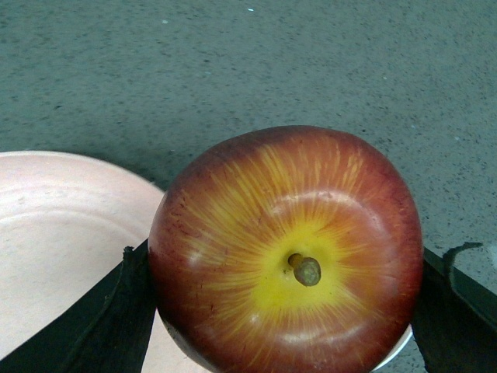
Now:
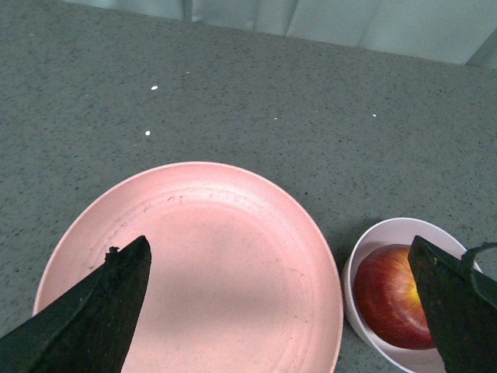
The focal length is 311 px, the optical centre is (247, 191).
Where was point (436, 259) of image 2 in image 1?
on the gripper
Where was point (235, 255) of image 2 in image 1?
[66, 285]
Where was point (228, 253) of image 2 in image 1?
[54, 286]
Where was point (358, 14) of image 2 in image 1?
out of view
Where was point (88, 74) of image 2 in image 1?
out of view
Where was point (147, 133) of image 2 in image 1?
out of view
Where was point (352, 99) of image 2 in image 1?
out of view
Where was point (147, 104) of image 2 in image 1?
out of view
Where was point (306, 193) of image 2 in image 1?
[165, 153]
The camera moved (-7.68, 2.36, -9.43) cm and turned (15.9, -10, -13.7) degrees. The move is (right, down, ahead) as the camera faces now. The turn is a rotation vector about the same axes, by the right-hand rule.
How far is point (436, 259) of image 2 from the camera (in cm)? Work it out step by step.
Match in image 1: it moves with the camera, so can't triangulate
Estimated depth ≈ 8.8 cm
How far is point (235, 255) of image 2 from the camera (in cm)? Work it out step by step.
Match in image 1: (66, 285)
Lens distortion: small
With the camera's turn undone = (66, 285) rotated by (-15.9, 10, 13.7) degrees = (91, 333)
Shift in x = 91 − 235 = -144 px
Pixels from centre = 91 − 247 = -156 px
Depth = (focal length × move right − pixels from centre × move ahead) ÷ shift = (311 × (-7.68) − (-156) × (-9.43)) ÷ (-144) = (-2388.48 − 1471.08) ÷ (-144) = -3859.56 ÷ (-144) = 26.8 cm
